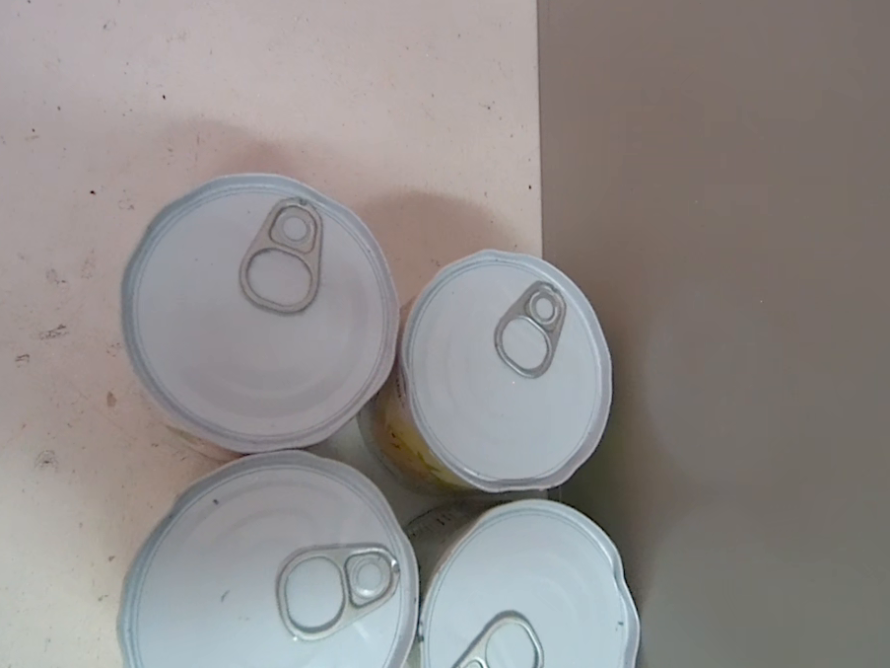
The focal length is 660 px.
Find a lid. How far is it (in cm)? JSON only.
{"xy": [257, 281], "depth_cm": 18.7}
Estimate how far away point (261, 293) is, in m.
0.187
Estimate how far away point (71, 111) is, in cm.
23.2
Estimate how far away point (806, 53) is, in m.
0.178
